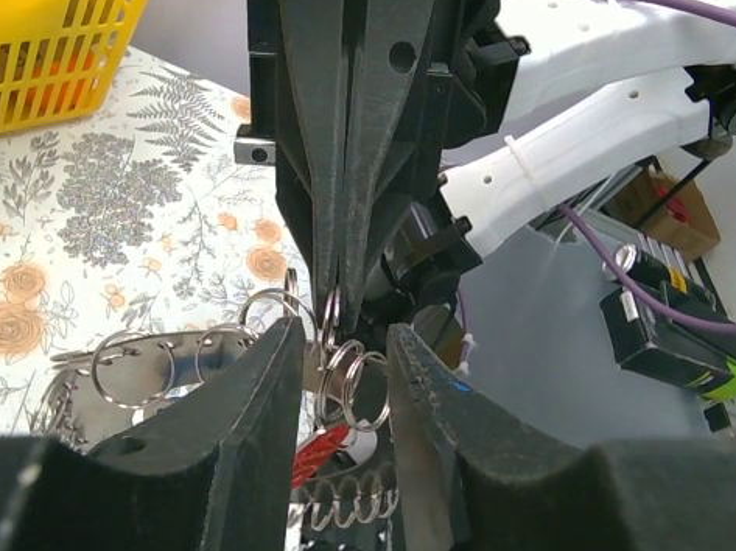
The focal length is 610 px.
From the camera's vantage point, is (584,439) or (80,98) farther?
(584,439)

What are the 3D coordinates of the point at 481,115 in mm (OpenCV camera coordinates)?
(60, -84, 322)

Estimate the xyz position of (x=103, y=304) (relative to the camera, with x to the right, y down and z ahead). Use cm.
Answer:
(-20.4, 2.2, 46.3)

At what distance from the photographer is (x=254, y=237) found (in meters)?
0.575

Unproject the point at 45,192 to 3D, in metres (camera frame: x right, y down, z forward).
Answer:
(-0.268, -0.069, 0.494)

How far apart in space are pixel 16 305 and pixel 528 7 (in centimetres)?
39.3

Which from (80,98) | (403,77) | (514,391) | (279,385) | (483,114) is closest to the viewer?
(279,385)

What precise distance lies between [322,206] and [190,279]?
369 mm

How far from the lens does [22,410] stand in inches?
15.44

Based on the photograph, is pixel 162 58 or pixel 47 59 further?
pixel 162 58

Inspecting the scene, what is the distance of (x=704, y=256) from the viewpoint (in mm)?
2631

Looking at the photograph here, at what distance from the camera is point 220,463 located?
6.7 cm

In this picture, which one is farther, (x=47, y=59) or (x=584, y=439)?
(x=584, y=439)

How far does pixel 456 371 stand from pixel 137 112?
40.6 cm

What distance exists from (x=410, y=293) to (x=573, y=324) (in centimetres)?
31.0

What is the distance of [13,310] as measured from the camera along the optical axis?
426 millimetres

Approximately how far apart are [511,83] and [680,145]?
0.616ft

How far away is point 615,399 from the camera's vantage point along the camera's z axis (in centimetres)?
69.4

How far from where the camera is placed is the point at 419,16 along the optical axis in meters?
0.176

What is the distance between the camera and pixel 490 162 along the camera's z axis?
0.482 m

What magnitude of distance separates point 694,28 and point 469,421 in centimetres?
36.3

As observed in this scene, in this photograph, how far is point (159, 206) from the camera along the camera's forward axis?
543 mm

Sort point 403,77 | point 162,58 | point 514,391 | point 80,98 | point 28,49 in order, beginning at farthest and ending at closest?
1. point 162,58
2. point 514,391
3. point 80,98
4. point 28,49
5. point 403,77
